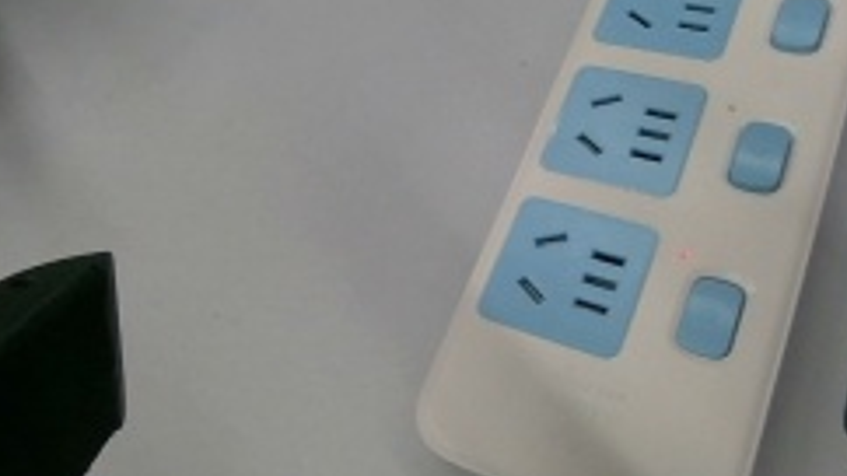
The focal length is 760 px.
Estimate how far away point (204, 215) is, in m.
0.253
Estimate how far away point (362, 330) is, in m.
0.217
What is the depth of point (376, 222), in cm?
23.3
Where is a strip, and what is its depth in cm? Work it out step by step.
Location: (656, 222)
Endpoints: (489, 242), (790, 322)
Apparent span = √((790 − 489)² + (322 − 242)²) = 311 px
Real span ≈ 6.8 cm
Distance = focal length × real span / apparent span = 760 × 6.8 / 311 = 16.6 cm
